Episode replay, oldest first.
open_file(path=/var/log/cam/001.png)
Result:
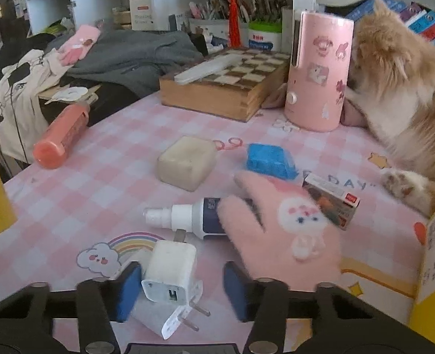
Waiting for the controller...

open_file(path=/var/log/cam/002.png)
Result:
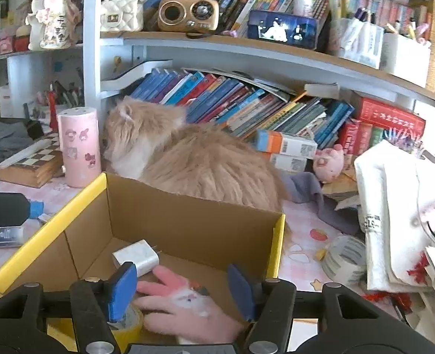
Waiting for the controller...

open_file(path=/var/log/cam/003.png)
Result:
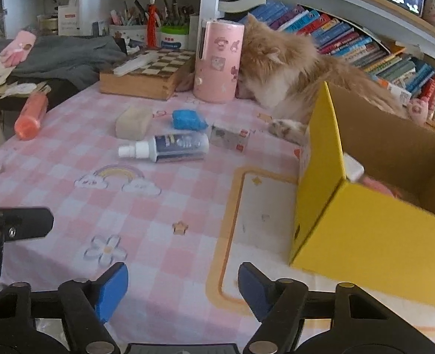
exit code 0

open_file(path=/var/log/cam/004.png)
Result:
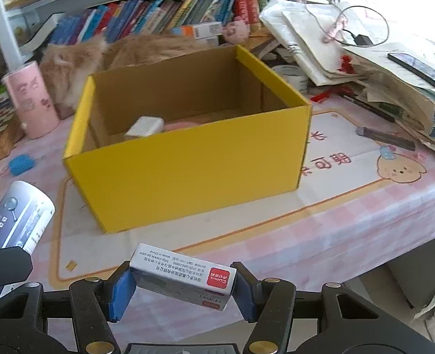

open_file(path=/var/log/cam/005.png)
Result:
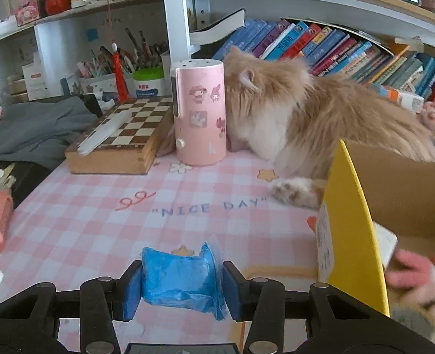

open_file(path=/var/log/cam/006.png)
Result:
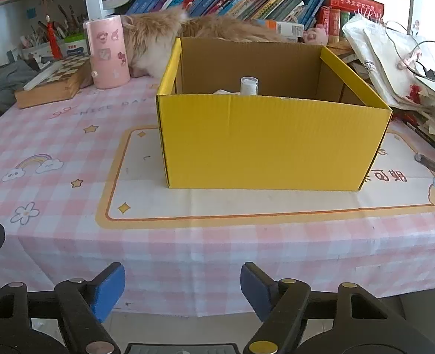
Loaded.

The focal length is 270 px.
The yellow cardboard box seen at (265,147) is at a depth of 27.1 centimeters.
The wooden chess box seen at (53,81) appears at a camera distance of 50.3 centimeters.
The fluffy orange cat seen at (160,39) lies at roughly 56.6 centimeters from the camera.
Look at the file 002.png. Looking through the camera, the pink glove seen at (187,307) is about 28.2 centimeters away.
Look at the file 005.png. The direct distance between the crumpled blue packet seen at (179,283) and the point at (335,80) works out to 46.0 centimeters.
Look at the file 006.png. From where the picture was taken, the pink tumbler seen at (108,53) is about 51.5 centimeters away.
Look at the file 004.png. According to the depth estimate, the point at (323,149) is 39.4 centimeters from the camera.
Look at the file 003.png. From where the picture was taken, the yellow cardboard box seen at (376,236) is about 19.8 centimeters away.
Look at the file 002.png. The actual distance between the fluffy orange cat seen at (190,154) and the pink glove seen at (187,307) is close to 27.3 centimeters.
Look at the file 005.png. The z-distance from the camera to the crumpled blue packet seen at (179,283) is 11.8 centimeters.
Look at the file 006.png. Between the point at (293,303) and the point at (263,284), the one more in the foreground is the point at (293,303).
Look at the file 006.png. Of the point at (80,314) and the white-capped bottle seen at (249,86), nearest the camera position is the point at (80,314).
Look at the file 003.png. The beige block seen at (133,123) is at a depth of 37.5 centimeters.
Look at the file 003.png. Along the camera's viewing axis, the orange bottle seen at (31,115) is 34.0 centimeters out.
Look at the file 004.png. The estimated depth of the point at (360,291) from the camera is 91.2 centimeters.
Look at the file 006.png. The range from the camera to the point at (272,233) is 26.6 centimeters.
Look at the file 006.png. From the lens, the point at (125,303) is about 33.3 centimeters away.
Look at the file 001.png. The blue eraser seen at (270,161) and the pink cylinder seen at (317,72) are 14.6 centimeters apart.
